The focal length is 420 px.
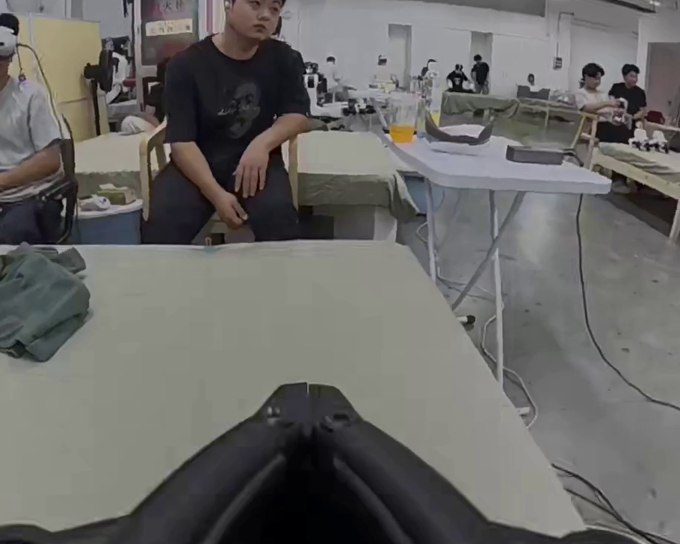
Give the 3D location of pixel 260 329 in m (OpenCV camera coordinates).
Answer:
(-0.132, 0.099, 0.703)

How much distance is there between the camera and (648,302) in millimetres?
1727

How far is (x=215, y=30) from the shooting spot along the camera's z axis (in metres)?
3.303

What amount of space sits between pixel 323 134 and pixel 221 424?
244.8 centimetres

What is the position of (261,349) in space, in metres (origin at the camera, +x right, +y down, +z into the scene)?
(-0.120, 0.123, 0.656)

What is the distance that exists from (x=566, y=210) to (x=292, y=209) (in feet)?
8.410

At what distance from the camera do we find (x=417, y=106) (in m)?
1.066

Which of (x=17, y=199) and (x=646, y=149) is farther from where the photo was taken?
(x=646, y=149)

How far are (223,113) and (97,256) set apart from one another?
64.5 cm

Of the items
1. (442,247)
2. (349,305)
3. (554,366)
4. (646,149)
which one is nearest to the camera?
(349,305)

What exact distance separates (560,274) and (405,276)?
150.3 cm

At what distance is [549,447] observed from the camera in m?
1.051

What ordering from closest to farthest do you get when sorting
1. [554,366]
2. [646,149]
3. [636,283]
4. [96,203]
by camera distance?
[554,366] < [96,203] < [636,283] < [646,149]

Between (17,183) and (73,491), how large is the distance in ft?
3.994

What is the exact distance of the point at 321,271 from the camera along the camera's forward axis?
89.7cm

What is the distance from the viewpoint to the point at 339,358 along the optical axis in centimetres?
64.8

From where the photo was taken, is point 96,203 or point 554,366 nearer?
point 554,366

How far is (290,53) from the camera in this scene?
1.292 metres

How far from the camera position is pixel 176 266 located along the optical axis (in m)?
0.884

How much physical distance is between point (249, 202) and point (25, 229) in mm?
687

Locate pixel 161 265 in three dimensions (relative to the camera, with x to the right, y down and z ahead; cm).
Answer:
(-39.0, -0.7, 88.1)

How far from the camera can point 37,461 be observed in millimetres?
400

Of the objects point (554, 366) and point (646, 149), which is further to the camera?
point (646, 149)
